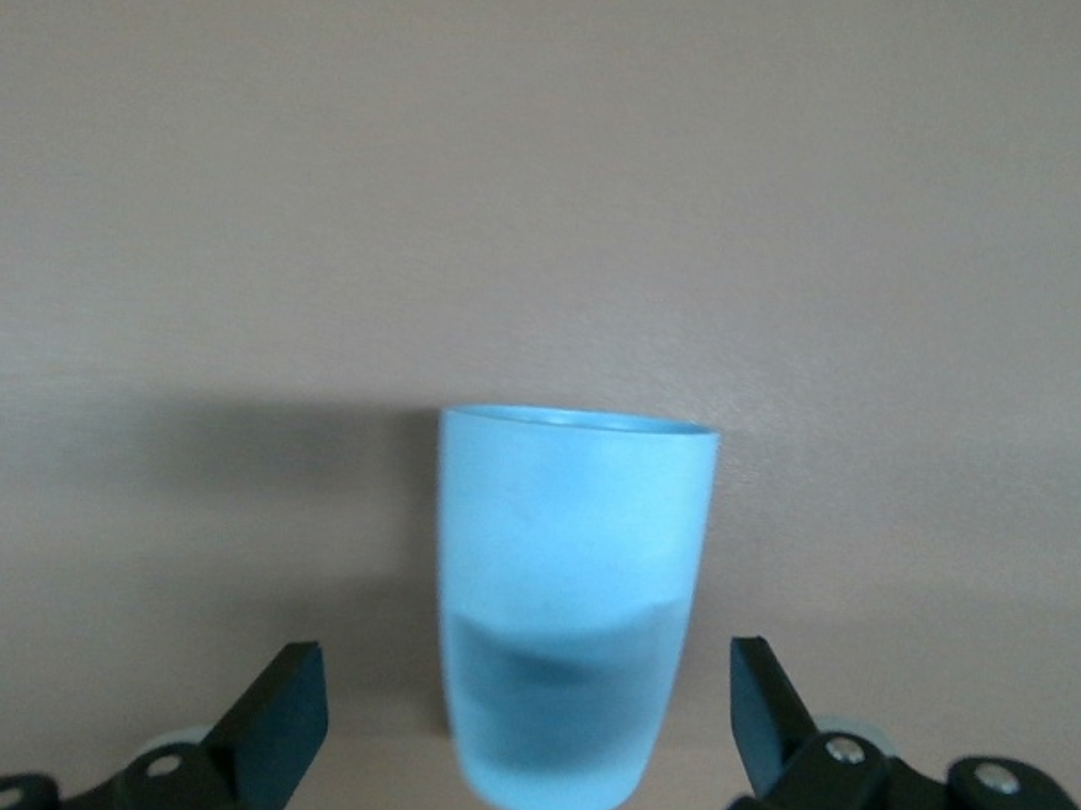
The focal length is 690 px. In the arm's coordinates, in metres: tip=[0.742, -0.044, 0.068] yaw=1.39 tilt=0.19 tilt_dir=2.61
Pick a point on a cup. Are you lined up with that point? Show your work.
Cup: pixel (574, 559)
Going straight down, the gripper lands at: (528, 647)
Offset right in the image ≈ 0.011 m
Offset up in the image ≈ 0.022 m
Image right, in the arm's axes = (cos(yaw), sin(yaw)) = (cos(1.39), sin(1.39)) = (0.180, 0.984)
Image up, in the arm's axes = (-sin(yaw), cos(yaw)) = (-0.984, 0.180)
Move = offset right · image right + offset up · image up = 0.011 · (0.180, 0.984) + 0.022 · (-0.984, 0.180) = (-0.020, 0.015) m
Goal = tip + move = (0.742, -0.044) + (-0.020, 0.015) = (0.722, -0.029) m
Distance to move = √((-0.020)² + 0.015²) = 0.025 m
Lined up (within 0.02 m)? 0.025 ≥ 0.02, so no
